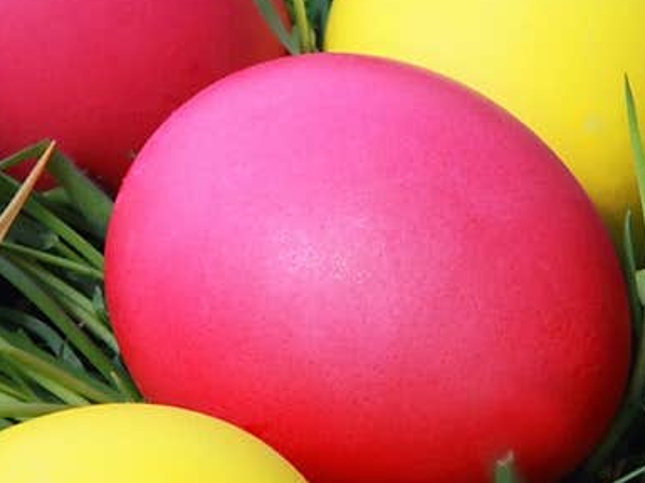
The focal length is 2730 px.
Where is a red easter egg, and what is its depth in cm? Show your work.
Pixel: (373, 285)
Opposite edges: (135, 165), (615, 406)
Apparent size = sqrt((615 - 135)^2 + (406 - 165)^2) = 537 px
True size: about 5.5 cm
Distance = focal length * true size / apparent size = 2730 * 5.5 / 537 = 28.0 cm
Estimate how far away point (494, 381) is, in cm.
27.8
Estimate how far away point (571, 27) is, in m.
0.30
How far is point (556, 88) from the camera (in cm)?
30.6
